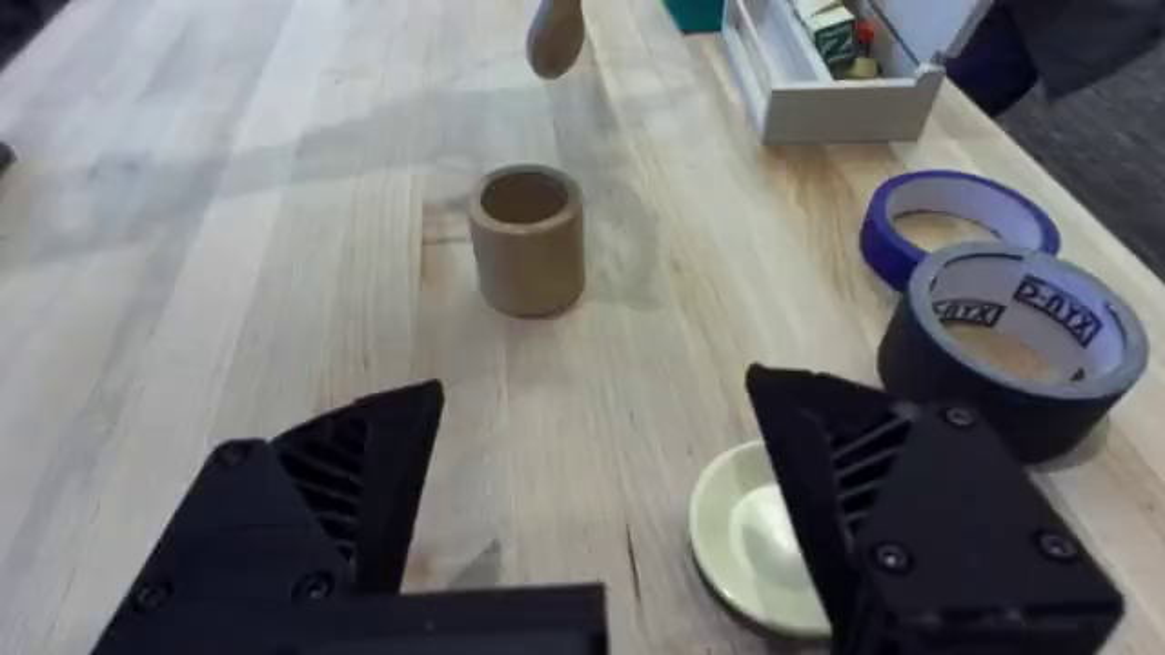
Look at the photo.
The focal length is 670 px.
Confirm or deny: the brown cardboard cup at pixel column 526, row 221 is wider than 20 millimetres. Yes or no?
yes
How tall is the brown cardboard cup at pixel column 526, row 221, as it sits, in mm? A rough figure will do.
approximately 56 millimetres
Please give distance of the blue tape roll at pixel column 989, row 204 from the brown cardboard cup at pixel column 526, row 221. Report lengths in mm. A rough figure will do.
approximately 269 millimetres
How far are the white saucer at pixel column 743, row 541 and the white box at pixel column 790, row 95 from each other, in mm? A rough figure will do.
approximately 302 millimetres
